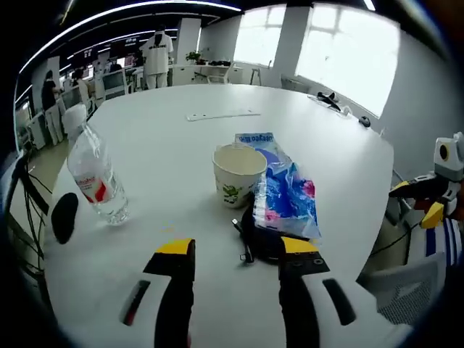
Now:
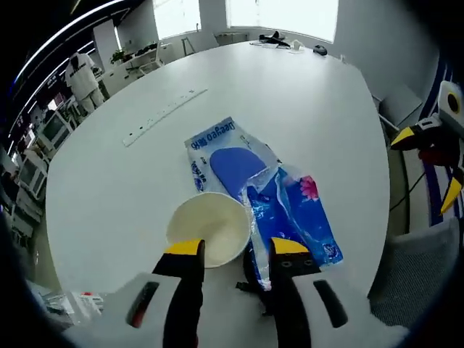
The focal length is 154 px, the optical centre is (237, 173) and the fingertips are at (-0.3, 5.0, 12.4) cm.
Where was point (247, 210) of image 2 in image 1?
[263, 179]
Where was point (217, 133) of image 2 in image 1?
[260, 139]
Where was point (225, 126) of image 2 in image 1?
[266, 137]
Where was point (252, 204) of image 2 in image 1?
[267, 181]
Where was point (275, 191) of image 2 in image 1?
[284, 175]
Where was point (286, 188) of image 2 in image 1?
[293, 178]
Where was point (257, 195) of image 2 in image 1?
[272, 176]
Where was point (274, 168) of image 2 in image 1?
[289, 164]
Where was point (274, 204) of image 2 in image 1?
[282, 186]
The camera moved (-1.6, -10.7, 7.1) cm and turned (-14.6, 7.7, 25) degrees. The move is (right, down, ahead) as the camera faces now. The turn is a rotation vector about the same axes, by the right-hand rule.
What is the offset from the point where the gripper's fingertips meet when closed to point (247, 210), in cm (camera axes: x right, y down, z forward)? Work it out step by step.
Same point in image 1: (263, 179)
Lens distortion: small
Corrected for the turn = (263, 179) rotated by (14.6, -7.7, -25) degrees = (235, 133)
Parallax in y = 133 - 210 = -77 px
Pixels from centre = 133 - 173 = -40 px
Depth = (focal length * move down - pixels from centre * move ahead) / parallax = (154 * (-10.7) - (-40) * 7.1) / (-77) = (-1647.8 - (-284)) / (-77) = -1363.8 / (-77) = 17.7 cm
Right of the camera = (x - centre x) * depth / focal length = (247 - 237) * 17.7 / 154 = 1.1 cm
Down from the camera = (y - centre y) * depth / focal length = (210 - 173) * 17.7 / 154 = 4.3 cm
Offset = (right, down, depth) - fingertips = (1.1, 4.3, 17.7) - (-0.3, 5.0, 12.4) = (1.4, -0.7, 5.3) cm
Between the fingers? no
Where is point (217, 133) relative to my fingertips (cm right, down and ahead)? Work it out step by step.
Same point in image 1: (260, 139)
Lens distortion: small
Corrected for the turn = (260, 139) rotated by (14.6, -7.7, -25) degrees = (214, 93)
Parallax in y = 93 - 133 = -40 px
Pixels from centre = 93 - 173 = -80 px
Depth = (focal length * move down - pixels from centre * move ahead) / parallax = (154 * (-10.7) - (-80) * 7.1) / (-40) = (-1647.8 - (-568)) / (-40) = -1079.8 / (-40) = 27.0 cm
Right of the camera = (x - centre x) * depth / focal length = (217 - 237) * 27.0 / 154 = -3.5 cm
Down from the camera = (y - centre y) * depth / focal length = (133 - 173) * 27.0 / 154 = -7.0 cm
Offset = (right, down, depth) - fingertips = (-3.5, -7.0, 27.0) - (-0.3, 5.0, 12.4) = (-3.2, -12.0, 14.6) cm
Between the fingers? no
